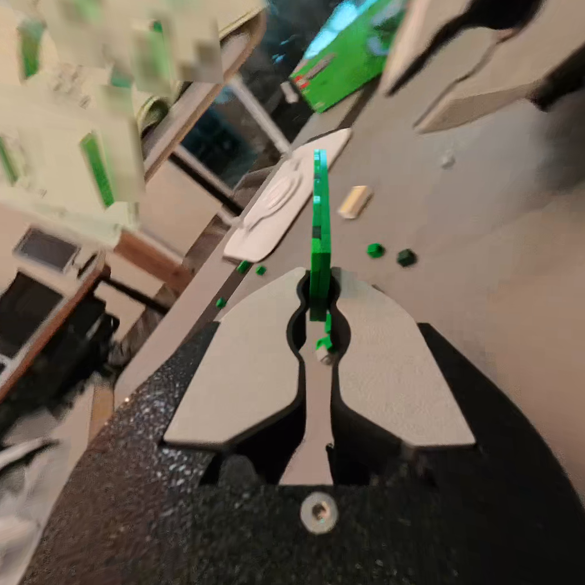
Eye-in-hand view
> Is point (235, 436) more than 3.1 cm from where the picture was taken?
Yes.
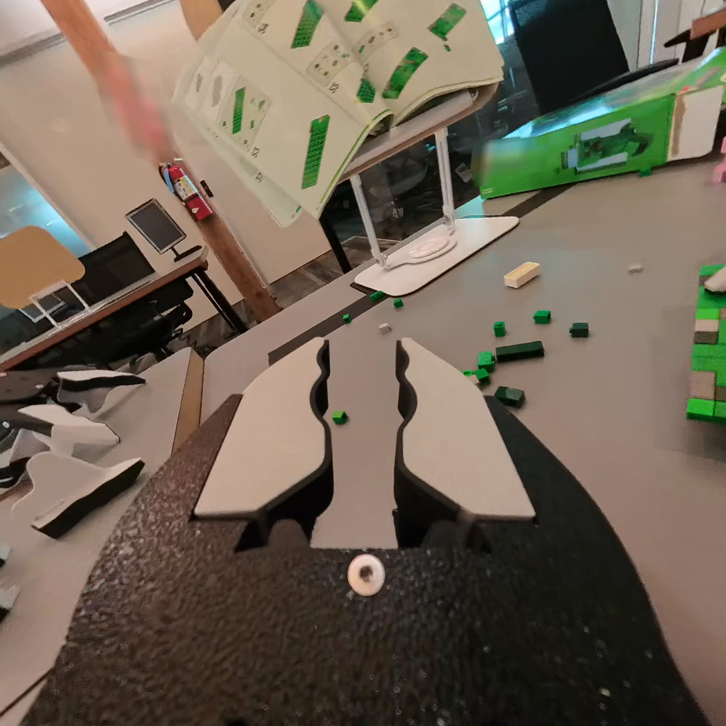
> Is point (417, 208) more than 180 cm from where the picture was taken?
Yes.
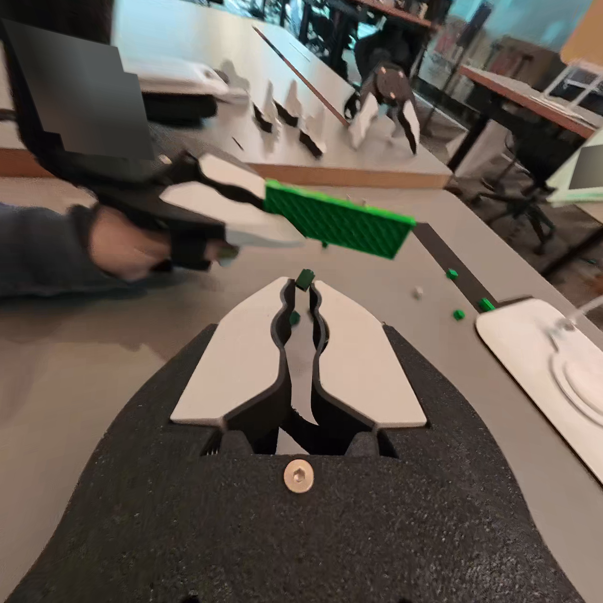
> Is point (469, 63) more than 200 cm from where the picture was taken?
Yes.
